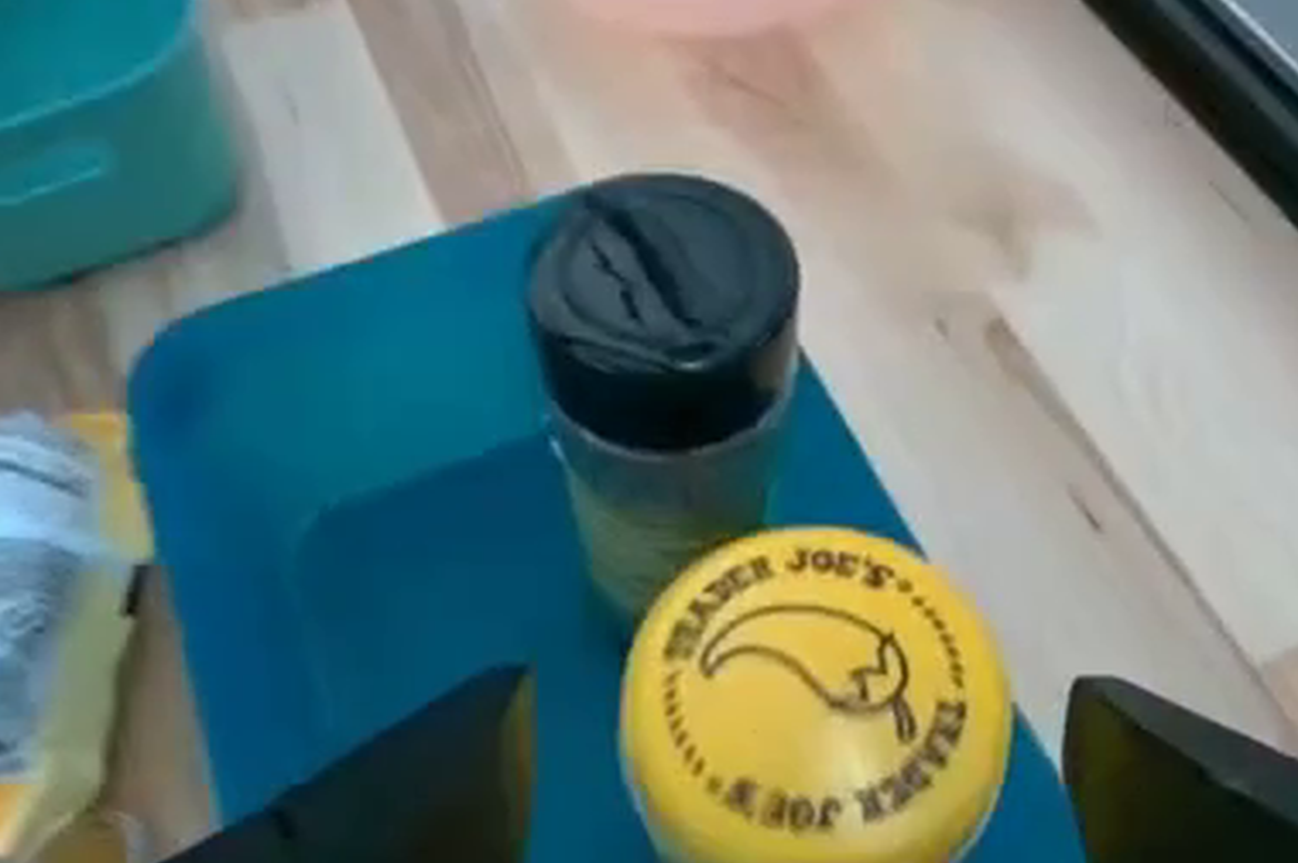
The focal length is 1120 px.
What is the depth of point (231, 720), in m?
0.19
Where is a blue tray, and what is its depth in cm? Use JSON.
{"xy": [354, 491], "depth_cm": 28.1}
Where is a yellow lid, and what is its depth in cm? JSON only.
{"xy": [820, 707], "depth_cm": 13.6}
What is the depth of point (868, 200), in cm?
32.9
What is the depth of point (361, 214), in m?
0.33
